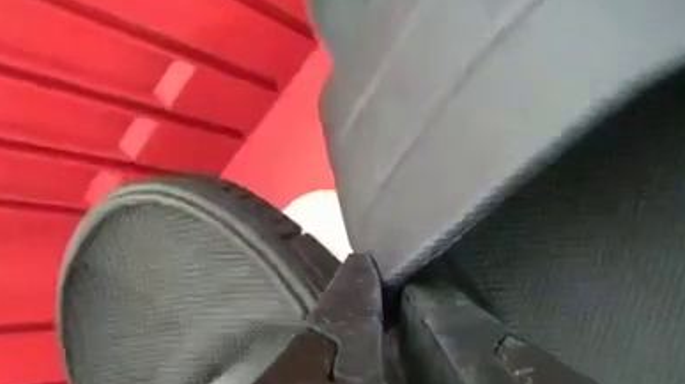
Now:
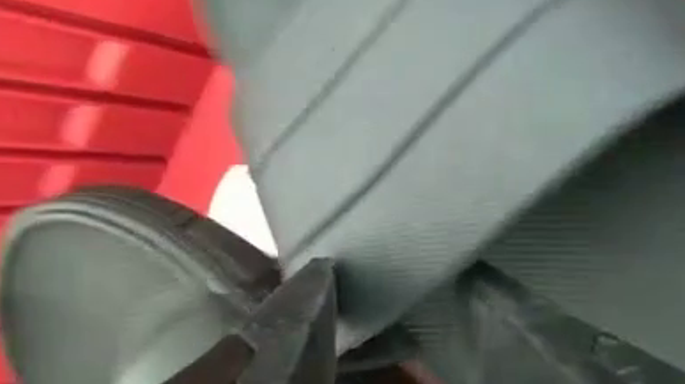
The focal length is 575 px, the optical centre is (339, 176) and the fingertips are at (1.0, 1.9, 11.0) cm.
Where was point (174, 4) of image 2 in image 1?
[248, 33]
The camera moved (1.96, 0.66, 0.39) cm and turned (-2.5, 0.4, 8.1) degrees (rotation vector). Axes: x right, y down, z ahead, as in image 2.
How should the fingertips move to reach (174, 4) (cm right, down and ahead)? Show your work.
Same point in image 1: (248, 33)
Lens distortion: small
Corrected for the turn = (248, 33) rotated by (2.5, -0.4, -8.1) degrees = (222, 21)
Parallax in x = 222 - 174 = 48 px
Pixels from centre = 222 - 339 = -117 px
Depth = (focal length * move right - pixels from centre * move ahead) / parallax = (575 * 1.96 - (-117) * 0.39) / 48 = (1127 - (-45.63)) / 48 = 1172.63 / 48 = 24.4 cm
Right of the camera = (x - centre x) * depth / focal length = (174 - 339) * 24.4 / 575 = -7.0 cm
Down from the camera = (y - centre y) * depth / focal length = (4 - 176) * 24.4 / 575 = -7.3 cm
Offset = (right, down, depth) - fingertips = (-7.0, -7.3, 24.4) - (1.0, 1.9, 11.0) = (-8.0, -9.2, 13.4) cm
Is that point where the fingertips would close? no
